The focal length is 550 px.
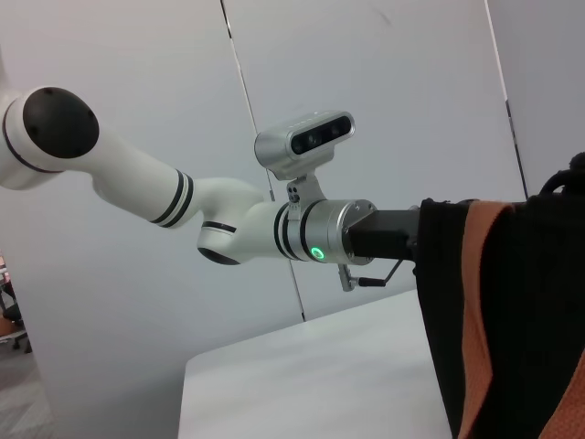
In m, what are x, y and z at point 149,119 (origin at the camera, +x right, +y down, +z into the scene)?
(-0.214, -0.146, 0.799)

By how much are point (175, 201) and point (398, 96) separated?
1.479ft

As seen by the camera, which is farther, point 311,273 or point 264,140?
point 311,273

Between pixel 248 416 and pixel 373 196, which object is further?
pixel 373 196

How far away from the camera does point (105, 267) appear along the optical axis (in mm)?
805

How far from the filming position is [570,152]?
2.507ft

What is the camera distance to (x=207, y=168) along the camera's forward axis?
0.816m

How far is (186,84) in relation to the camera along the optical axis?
802mm

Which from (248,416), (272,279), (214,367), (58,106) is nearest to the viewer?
(58,106)

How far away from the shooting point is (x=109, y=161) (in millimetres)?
482

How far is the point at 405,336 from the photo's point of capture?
2.220 ft

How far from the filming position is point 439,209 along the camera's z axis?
0.345 metres

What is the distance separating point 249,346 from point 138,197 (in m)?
0.359

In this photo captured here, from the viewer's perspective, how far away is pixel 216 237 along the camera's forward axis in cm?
55.4

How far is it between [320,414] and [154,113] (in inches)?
19.28

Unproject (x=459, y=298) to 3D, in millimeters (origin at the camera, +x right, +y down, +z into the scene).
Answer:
(95, 46, 329)

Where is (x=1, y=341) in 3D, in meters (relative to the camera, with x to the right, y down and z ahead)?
(-2.237, 0.911, 4.208)

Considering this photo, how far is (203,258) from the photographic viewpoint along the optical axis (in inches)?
32.46

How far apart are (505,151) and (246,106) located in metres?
0.412

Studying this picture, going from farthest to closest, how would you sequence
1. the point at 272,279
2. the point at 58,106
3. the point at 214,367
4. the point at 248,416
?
the point at 272,279 > the point at 214,367 > the point at 248,416 > the point at 58,106

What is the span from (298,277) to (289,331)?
8.5 centimetres

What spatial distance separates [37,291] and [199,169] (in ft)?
0.938

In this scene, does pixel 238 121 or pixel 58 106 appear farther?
pixel 238 121
